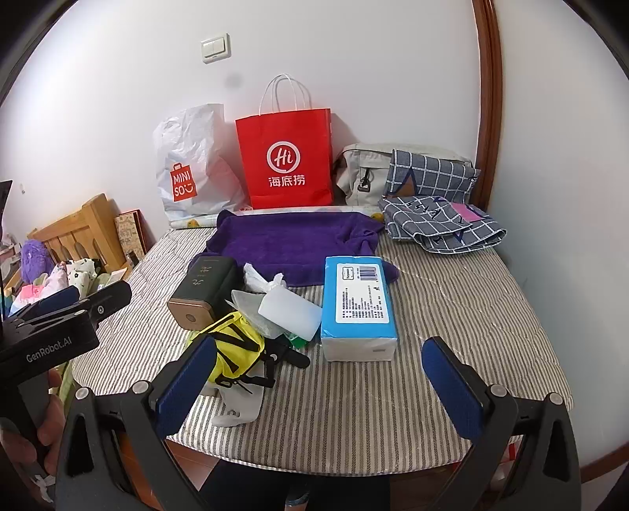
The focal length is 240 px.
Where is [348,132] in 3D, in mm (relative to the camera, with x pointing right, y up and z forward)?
(85, 387, 620)

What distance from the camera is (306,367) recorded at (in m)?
0.30

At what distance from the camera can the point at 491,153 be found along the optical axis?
1.815ft

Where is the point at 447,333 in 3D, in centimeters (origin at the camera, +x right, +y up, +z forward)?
(19.4, -10.1, 32.1)

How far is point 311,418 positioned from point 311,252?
32.3 cm

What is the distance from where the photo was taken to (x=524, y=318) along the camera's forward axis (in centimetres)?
31.8

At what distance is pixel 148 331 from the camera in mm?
344

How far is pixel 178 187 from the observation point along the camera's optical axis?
562 millimetres

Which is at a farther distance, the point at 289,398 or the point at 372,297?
the point at 372,297

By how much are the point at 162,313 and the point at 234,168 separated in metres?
0.48

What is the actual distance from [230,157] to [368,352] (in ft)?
2.17

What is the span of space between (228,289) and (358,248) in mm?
254

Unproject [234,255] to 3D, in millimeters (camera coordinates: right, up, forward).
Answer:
(-185, 24, 504)

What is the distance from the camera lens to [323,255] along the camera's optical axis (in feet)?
1.58

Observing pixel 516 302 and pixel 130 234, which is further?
pixel 130 234

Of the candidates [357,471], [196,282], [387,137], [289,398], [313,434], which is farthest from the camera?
[387,137]

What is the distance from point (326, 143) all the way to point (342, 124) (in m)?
0.13

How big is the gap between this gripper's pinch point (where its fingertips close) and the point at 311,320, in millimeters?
184

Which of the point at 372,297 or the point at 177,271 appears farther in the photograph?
the point at 177,271

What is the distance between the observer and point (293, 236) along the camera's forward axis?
0.55 meters

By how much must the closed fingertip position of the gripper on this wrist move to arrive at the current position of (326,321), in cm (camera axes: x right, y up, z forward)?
(0.7, -2.9, 15.5)

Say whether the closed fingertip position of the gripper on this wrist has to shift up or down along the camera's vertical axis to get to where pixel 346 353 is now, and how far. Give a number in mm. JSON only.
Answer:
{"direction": "down", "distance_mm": 71}

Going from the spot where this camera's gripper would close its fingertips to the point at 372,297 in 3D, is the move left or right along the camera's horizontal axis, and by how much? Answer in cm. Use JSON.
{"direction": "right", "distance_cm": 6.9}

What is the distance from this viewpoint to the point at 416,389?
261mm

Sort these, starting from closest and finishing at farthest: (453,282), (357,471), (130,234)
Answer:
(357,471) < (453,282) < (130,234)

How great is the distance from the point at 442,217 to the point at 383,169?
18.9cm

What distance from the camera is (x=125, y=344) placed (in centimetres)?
31.8
